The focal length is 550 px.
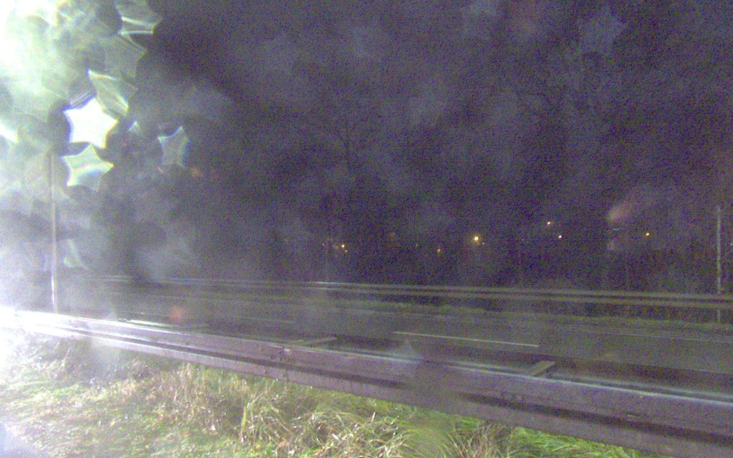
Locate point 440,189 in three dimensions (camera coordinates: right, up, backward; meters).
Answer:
(4.55, 2.35, -34.41)

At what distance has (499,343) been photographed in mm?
9544

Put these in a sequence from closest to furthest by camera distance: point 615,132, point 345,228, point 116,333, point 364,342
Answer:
point 116,333 < point 364,342 < point 615,132 < point 345,228

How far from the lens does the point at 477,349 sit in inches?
345

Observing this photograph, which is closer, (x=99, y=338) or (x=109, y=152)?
(x=99, y=338)

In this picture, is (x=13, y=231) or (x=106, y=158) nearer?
(x=13, y=231)

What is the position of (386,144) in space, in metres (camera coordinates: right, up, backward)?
(1.30, 5.42, -36.91)

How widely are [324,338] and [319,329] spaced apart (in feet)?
4.98

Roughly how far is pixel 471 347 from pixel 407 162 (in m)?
28.8

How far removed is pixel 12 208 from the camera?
49.2 m

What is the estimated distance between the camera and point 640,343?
9.96 metres

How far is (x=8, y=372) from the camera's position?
7.58m

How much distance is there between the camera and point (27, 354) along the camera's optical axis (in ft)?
24.7

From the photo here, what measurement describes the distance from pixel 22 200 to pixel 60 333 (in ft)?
181

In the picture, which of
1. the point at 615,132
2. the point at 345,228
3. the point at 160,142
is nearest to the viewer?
the point at 615,132

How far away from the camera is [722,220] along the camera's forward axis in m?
12.3

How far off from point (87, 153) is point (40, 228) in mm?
18402

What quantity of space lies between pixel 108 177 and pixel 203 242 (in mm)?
45324

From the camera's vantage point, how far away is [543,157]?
89.4ft

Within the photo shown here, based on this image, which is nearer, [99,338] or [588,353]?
[99,338]

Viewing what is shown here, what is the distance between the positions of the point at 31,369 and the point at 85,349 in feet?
2.74

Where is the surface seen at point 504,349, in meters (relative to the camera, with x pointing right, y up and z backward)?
(2.20, -1.88, -8.88)

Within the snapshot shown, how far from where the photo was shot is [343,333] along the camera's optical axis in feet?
36.0
